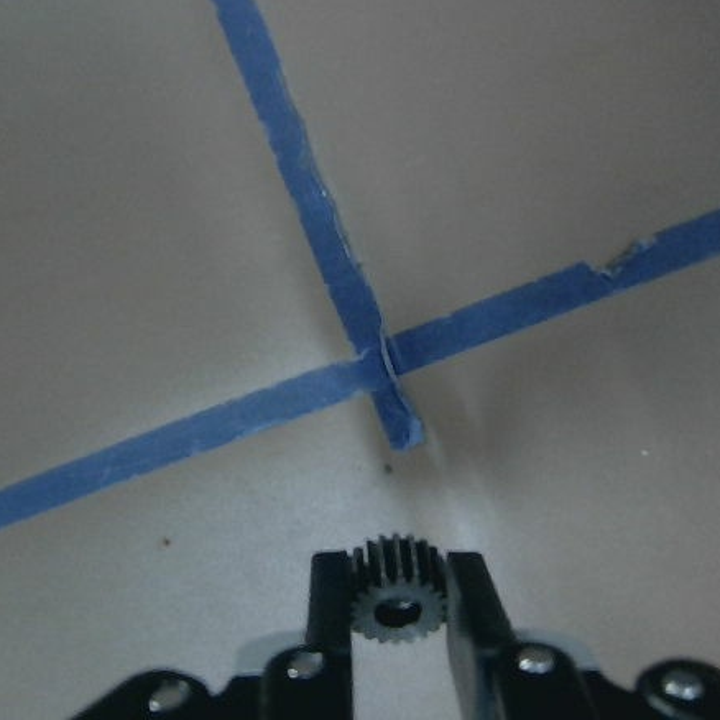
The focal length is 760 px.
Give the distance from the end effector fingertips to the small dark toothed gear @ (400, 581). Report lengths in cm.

1.3cm

